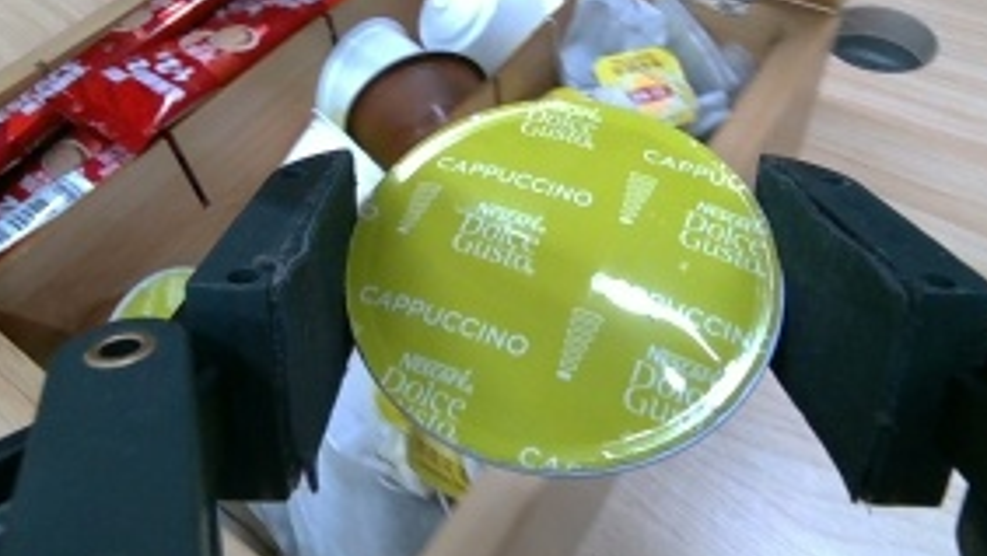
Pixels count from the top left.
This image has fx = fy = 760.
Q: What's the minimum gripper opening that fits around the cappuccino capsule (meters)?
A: 0.048
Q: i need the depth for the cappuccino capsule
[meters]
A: 0.084
